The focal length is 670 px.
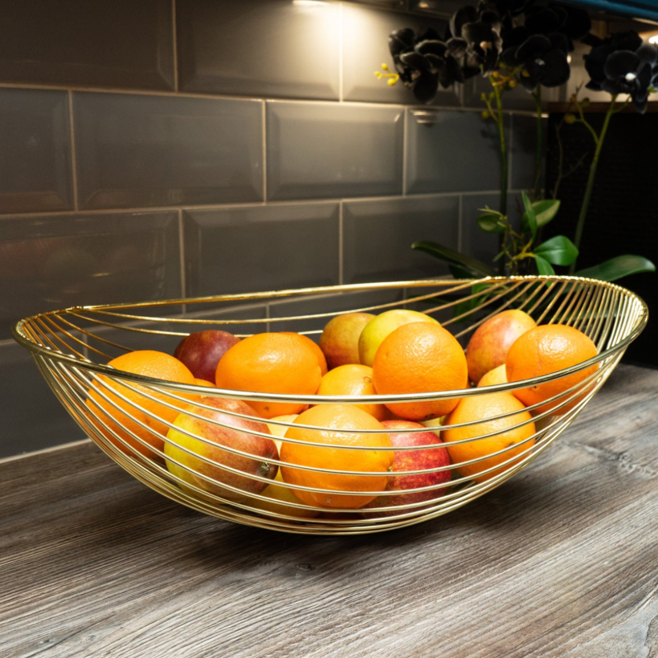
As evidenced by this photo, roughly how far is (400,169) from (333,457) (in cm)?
75

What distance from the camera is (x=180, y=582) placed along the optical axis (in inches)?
20.3

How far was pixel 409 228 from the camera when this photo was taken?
3.76ft

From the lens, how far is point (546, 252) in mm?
1003

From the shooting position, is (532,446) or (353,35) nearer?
(532,446)

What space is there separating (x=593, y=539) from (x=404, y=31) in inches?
30.9

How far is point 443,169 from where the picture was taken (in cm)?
118

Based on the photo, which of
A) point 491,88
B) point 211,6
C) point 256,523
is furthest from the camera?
point 491,88

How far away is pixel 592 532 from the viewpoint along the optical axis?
1.95 ft

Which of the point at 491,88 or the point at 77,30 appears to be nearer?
the point at 77,30

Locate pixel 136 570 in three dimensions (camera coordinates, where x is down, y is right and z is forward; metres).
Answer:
(0.19, -0.15, 0.53)

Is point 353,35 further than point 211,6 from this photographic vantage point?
Yes

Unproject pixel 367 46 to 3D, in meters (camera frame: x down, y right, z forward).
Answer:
(-0.44, 0.06, 1.04)

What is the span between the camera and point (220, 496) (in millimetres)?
505

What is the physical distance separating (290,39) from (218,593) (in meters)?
0.75

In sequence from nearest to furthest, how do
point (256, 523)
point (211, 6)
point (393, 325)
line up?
1. point (256, 523)
2. point (393, 325)
3. point (211, 6)

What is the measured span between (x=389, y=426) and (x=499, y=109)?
0.76 meters

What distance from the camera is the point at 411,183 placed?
3.73 feet

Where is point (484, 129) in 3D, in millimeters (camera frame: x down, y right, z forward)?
(-366, 284, 1230)

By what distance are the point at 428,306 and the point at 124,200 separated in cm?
57

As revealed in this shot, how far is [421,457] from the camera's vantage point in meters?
0.53

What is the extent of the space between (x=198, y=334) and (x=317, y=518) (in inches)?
10.3

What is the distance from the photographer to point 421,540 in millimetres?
577
